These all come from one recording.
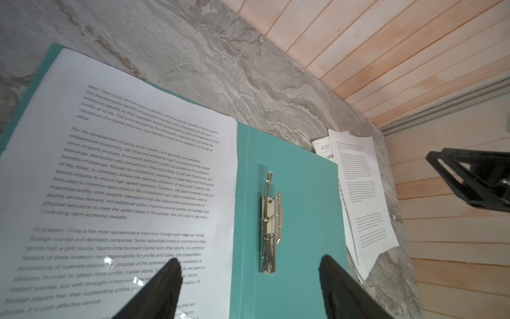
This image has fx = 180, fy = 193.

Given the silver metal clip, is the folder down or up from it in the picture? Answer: down
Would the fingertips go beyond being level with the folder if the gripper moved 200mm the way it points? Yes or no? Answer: yes
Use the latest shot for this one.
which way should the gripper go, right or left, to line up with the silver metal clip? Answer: right
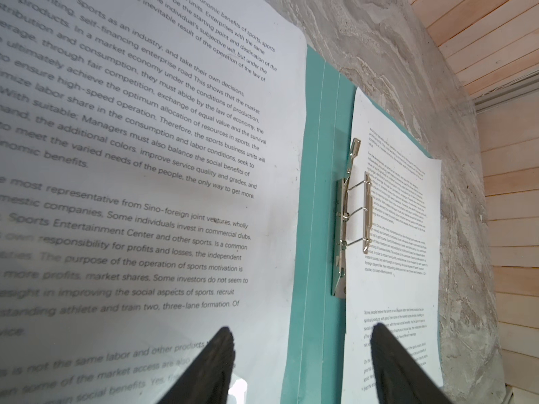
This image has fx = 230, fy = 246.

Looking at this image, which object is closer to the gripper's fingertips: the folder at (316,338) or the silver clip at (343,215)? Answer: the folder
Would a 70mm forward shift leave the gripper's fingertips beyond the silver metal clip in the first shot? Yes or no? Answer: no
